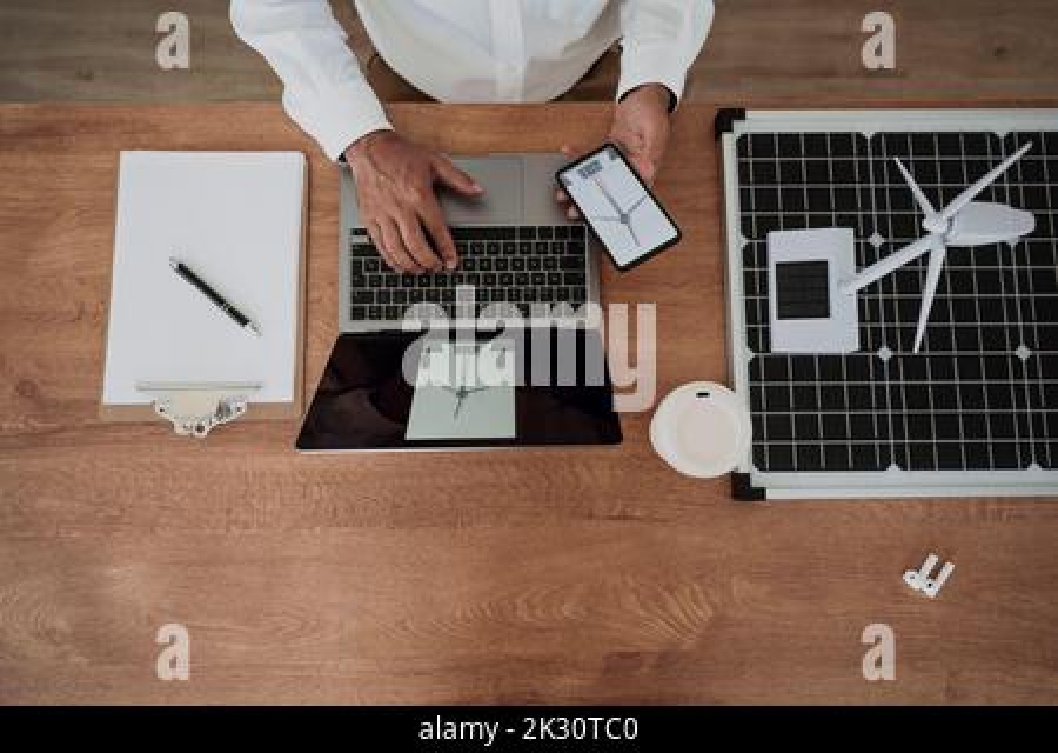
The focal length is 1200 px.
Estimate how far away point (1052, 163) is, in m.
1.397
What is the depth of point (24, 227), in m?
1.375
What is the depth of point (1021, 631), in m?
1.307
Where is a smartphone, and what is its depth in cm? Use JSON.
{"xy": [619, 205], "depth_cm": 133.6}
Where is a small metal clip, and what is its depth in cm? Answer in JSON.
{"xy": [198, 403], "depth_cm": 131.7}
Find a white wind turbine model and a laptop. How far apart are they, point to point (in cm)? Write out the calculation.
White wind turbine model: at (951, 234), depth ≈ 117.3 cm
Laptop: at (471, 328), depth ≈ 133.9 cm
Difference across the image ≈ 48.5 cm
Depth difference = 133.9 - 117.3 = 16.6 cm
Straight-line distance = √(difference across the image² + depth difference²) = √(48.5² + 16.6²) = 51.3 cm
